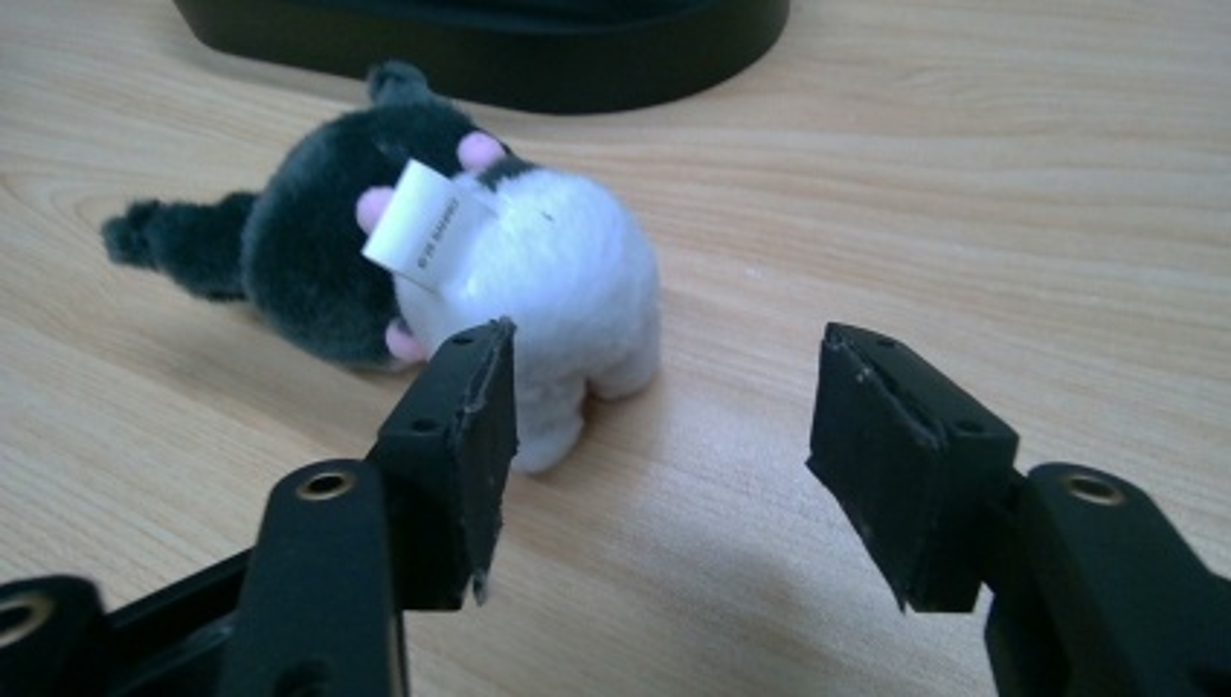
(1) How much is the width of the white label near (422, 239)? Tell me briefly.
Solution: A gripper closing on the white label near (422, 239) needs an opening of about 0.014 metres.
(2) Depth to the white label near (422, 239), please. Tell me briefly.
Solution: The estimated depth of the white label near (422, 239) from the camera is 0.105 metres.
